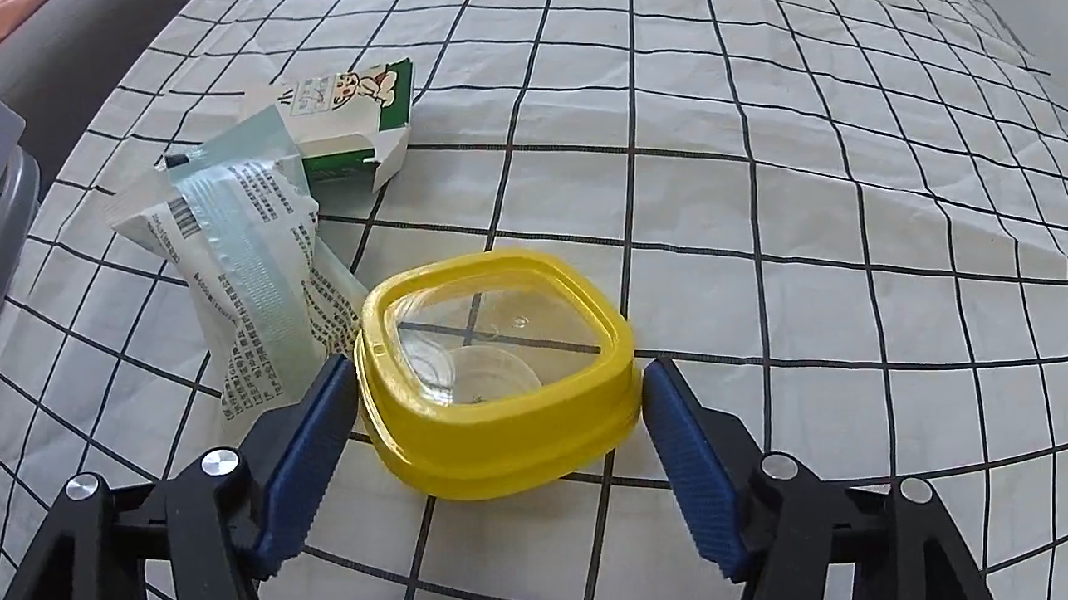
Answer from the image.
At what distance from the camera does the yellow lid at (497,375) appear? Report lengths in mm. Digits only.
120
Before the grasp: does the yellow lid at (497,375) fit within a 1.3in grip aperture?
No
